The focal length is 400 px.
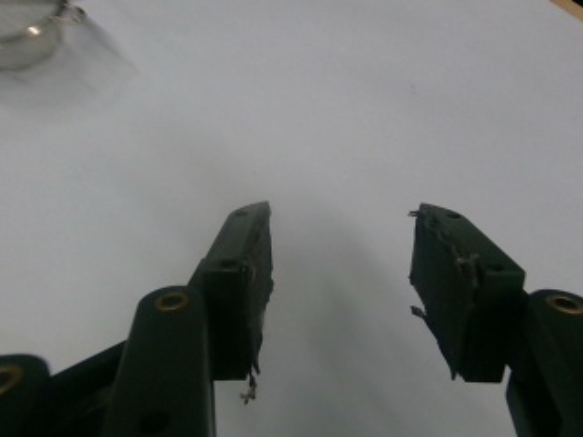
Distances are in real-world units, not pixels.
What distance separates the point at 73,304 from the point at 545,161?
256 millimetres

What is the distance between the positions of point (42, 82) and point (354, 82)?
6.44 inches

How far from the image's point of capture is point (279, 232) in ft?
0.598

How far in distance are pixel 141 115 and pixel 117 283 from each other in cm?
8.6

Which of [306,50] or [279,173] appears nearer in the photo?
[279,173]

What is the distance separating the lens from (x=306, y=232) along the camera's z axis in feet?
0.606

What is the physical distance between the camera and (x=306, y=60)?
233 mm

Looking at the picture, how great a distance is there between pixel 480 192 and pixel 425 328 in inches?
3.38

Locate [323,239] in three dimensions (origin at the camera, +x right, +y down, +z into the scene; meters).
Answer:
(0.015, 0.010, 0.185)

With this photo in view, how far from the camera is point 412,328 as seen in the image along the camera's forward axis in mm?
172

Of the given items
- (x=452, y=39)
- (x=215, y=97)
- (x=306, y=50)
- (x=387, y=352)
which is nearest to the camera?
(x=387, y=352)

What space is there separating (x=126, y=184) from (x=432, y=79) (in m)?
0.189

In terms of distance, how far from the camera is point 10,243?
0.162 metres

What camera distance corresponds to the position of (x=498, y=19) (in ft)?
0.934

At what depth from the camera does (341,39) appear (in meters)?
0.247

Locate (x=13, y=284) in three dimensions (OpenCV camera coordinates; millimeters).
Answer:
(-107, 26, 155)

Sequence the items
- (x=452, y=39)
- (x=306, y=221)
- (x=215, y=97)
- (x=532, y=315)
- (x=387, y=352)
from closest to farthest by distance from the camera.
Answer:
(x=532, y=315), (x=387, y=352), (x=306, y=221), (x=215, y=97), (x=452, y=39)

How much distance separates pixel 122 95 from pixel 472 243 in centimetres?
18.5

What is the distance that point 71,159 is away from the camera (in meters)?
0.182

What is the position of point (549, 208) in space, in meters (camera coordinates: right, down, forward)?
(0.143, -0.006, 0.215)

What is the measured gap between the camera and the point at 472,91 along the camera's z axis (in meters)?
0.246

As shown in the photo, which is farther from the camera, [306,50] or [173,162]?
[306,50]

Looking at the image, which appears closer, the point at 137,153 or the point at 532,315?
the point at 532,315
